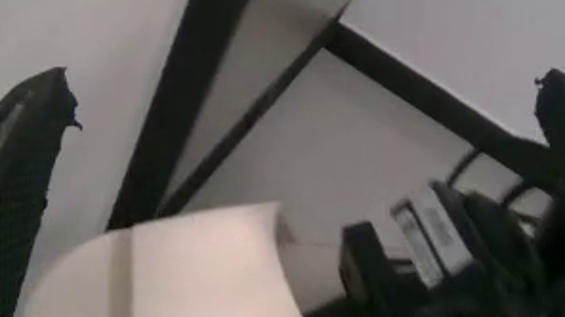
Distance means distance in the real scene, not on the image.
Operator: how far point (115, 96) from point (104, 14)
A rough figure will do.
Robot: Straight line: 3 inches.
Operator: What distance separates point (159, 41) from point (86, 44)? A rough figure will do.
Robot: approx 4 inches
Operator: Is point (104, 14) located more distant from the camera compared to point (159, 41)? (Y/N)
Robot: N.
